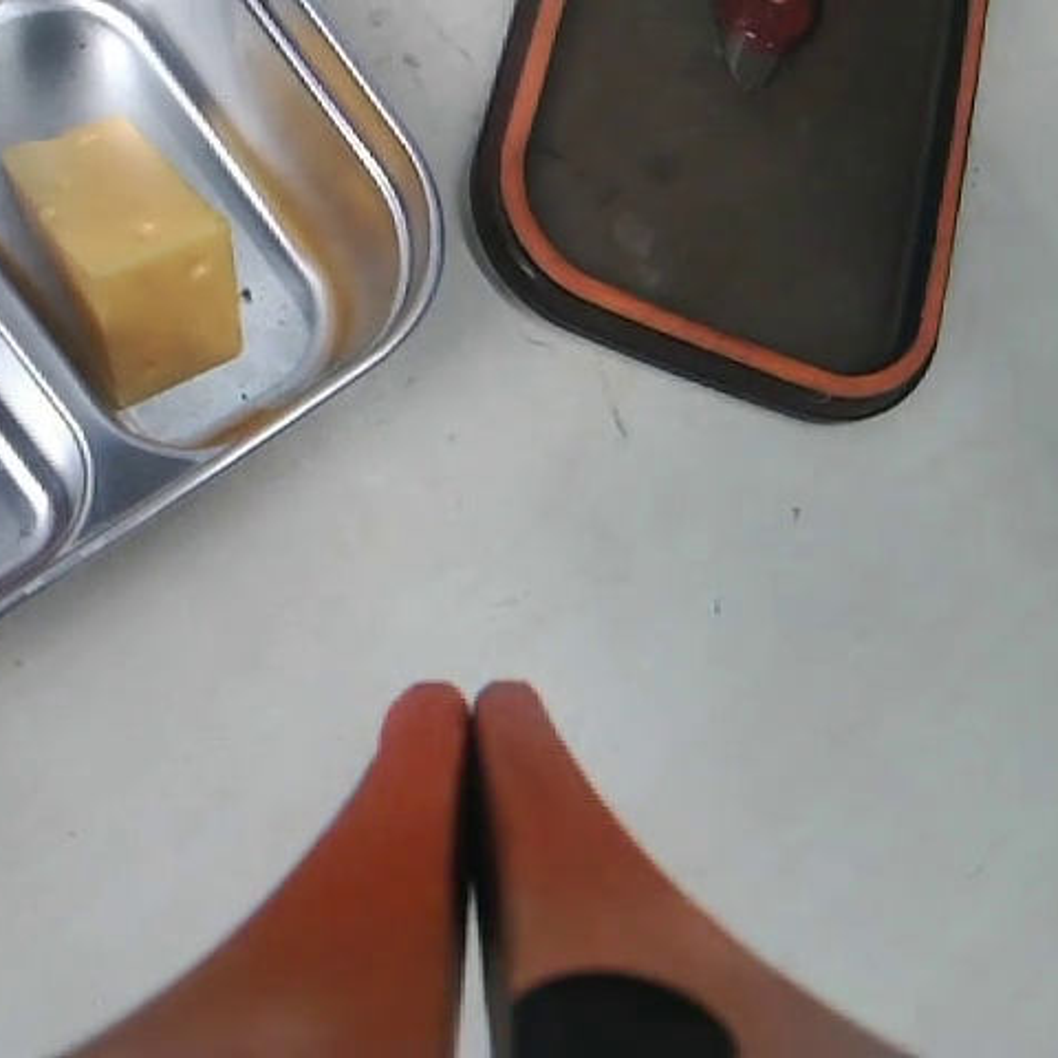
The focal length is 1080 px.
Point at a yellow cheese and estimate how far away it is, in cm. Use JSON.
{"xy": [139, 247], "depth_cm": 23.3}
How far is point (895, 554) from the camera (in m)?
0.327
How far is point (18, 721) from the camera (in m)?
0.246
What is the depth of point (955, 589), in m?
0.331
